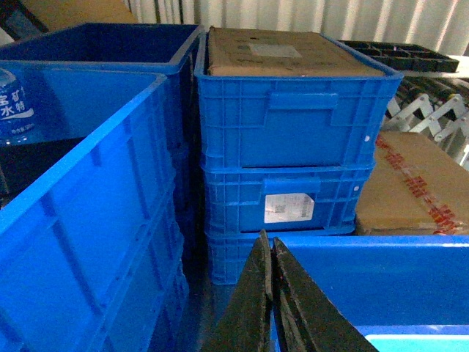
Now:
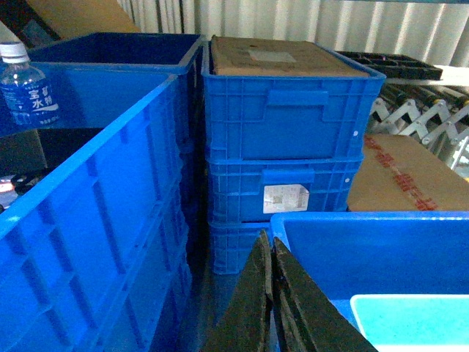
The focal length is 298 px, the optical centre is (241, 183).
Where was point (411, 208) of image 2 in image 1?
[425, 218]
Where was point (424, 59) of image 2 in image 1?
[437, 49]
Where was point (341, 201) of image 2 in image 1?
[348, 209]
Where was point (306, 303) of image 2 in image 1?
on the gripper
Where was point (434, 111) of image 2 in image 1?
[449, 107]
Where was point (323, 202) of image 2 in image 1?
[329, 211]
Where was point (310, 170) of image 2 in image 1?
[315, 179]
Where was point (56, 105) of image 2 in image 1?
[30, 112]
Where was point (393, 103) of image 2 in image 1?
[405, 97]
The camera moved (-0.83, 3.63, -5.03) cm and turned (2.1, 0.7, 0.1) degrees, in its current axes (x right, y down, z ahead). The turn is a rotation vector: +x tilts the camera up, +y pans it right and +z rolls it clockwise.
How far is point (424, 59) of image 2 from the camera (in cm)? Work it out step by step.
Match in image 1: (437, 49)
Lens distortion: small
With the camera's turn undone = (437, 49) rotated by (-2.1, -0.7, -0.1) degrees = (429, 63)
Disparity in x = 429 - 424 = 5 px, too small to triangulate
Depth by eye ≈ 147.0 cm
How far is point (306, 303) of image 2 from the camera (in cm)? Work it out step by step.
Match in image 1: it moves with the camera, so can't triangulate
Depth by eye ≈ 7.0 cm
